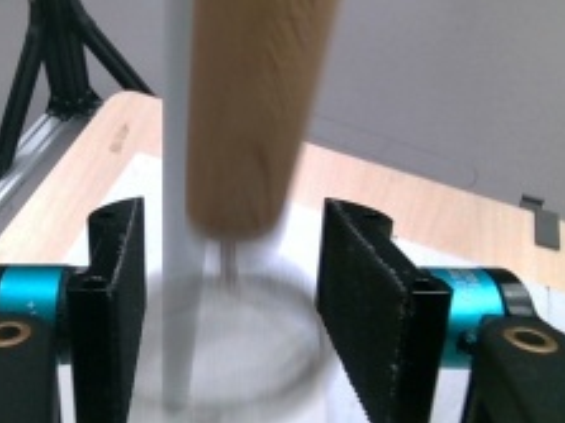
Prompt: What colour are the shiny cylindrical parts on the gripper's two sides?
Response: They are a bright turquoise blue.

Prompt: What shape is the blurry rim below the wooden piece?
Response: Round, like a ring

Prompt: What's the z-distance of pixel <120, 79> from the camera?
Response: 127.8 cm

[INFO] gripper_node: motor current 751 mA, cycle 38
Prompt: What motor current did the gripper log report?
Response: 751 mA

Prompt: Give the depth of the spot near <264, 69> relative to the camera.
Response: 14.1 cm

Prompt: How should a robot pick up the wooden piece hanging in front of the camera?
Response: Close the jaws gently around its sides and keep it steady so it doesn't swing or slip.

